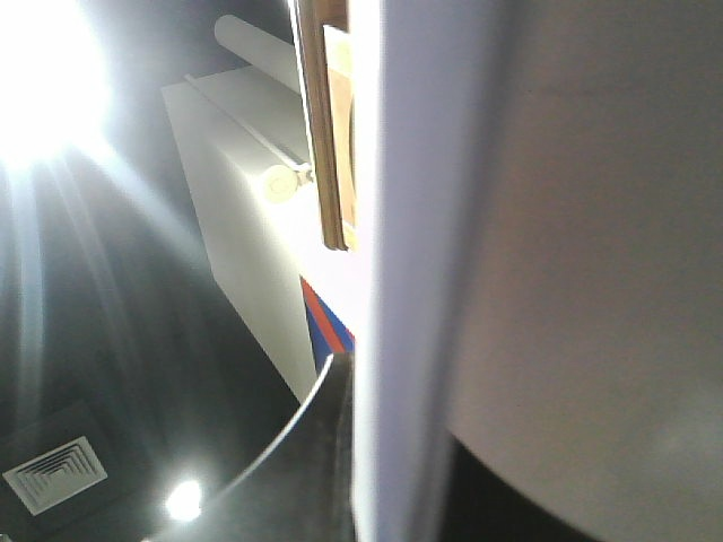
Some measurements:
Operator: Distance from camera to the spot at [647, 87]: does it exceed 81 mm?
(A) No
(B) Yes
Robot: (B)
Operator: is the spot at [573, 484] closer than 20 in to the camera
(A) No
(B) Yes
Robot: (B)
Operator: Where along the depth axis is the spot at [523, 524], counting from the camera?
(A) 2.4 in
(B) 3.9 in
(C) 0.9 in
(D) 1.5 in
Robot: (A)
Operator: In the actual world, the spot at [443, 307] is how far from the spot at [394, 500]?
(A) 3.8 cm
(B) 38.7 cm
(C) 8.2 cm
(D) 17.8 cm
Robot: (C)
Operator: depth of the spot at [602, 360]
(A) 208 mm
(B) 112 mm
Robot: (A)
